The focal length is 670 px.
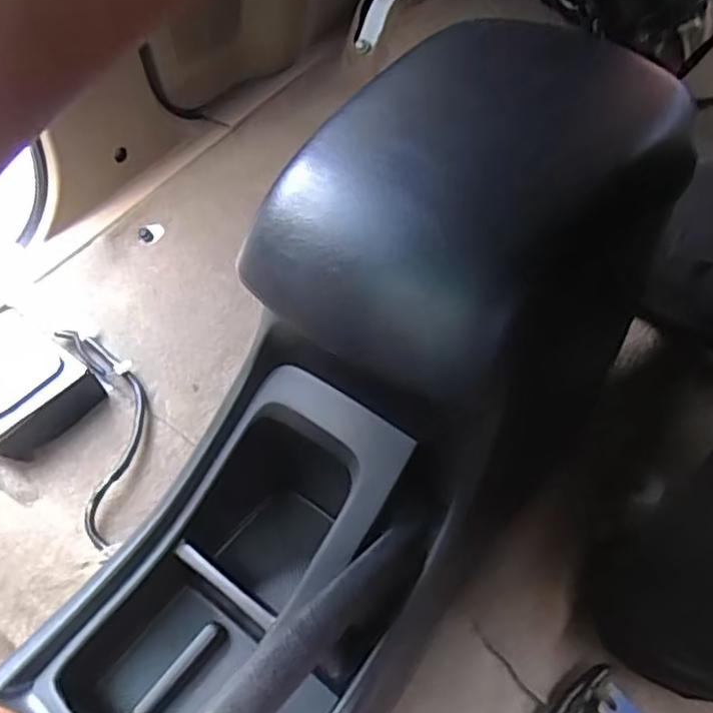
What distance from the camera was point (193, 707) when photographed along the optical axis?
1.507ft

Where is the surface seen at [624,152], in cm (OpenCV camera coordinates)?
(15.0, -11.4, 39.0)

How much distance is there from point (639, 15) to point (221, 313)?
588mm

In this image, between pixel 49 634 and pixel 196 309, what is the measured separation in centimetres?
52.5

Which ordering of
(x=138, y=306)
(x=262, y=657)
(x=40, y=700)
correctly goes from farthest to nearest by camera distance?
1. (x=138, y=306)
2. (x=40, y=700)
3. (x=262, y=657)

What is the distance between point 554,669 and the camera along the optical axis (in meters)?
0.601

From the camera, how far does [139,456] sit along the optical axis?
765mm

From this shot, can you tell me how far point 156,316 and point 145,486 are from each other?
24.9cm

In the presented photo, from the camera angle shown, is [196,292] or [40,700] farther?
[196,292]

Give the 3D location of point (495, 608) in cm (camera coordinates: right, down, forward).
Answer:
(11.4, 20.8, 55.2)

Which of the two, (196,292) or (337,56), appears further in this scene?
(337,56)

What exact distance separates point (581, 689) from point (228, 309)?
59.6 cm

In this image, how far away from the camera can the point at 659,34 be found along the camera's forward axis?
76.4cm

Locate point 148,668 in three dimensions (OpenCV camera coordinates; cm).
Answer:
(-15.2, 22.7, 47.6)

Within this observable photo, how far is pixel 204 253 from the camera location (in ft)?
3.169

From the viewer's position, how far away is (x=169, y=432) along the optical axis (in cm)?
77.6

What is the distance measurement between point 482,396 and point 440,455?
1.72 inches

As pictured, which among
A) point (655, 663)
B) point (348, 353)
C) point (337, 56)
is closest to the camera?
point (348, 353)

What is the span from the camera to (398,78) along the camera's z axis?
0.428 meters

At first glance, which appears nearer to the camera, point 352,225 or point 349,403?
point 352,225

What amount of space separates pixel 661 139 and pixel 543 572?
366 millimetres

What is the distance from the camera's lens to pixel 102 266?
0.961m

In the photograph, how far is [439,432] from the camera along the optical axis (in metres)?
0.376
